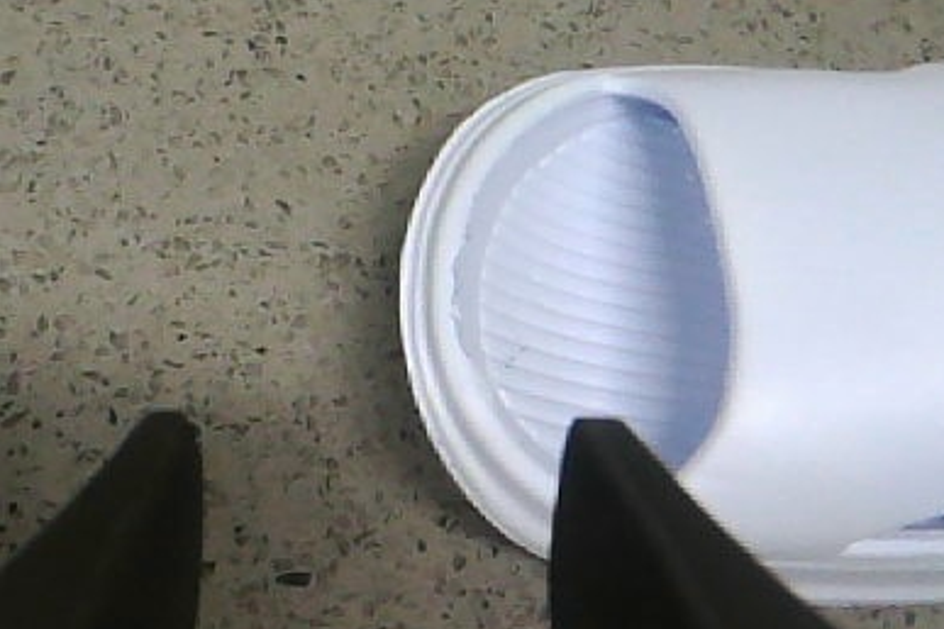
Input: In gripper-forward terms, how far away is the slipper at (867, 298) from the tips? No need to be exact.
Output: 70 mm
